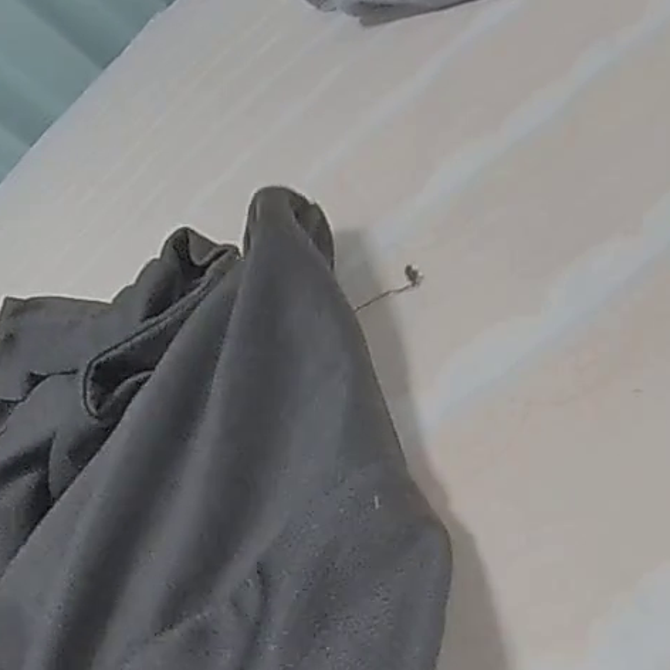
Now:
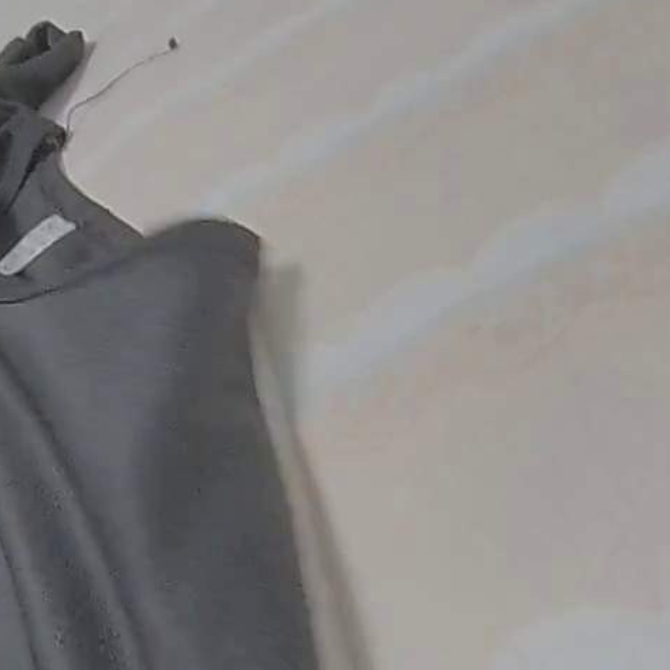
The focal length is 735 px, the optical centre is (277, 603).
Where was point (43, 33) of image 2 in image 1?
[186, 246]
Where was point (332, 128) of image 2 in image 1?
out of view
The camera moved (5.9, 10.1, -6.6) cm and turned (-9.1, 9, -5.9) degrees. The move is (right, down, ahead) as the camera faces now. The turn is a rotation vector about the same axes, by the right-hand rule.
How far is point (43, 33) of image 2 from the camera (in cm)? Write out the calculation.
Match in image 1: (186, 246)
Lens distortion: too large to triangulate
Depth ≈ 30.3 cm
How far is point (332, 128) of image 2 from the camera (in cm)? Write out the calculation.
Match in image 1: out of view, so can't triangulate
Depth ≈ 16.9 cm
